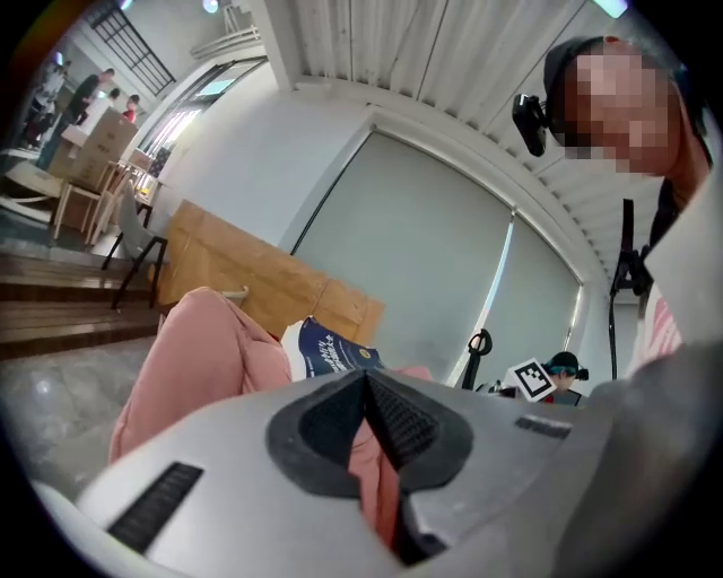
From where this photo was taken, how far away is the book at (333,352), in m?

Around 0.34 m

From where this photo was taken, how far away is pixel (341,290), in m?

Around 1.05 m

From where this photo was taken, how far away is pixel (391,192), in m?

Around 1.34 m

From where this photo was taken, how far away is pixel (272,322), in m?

Around 1.01 m

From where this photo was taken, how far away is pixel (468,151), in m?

Around 1.18 m

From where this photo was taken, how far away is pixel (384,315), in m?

Around 1.29 m

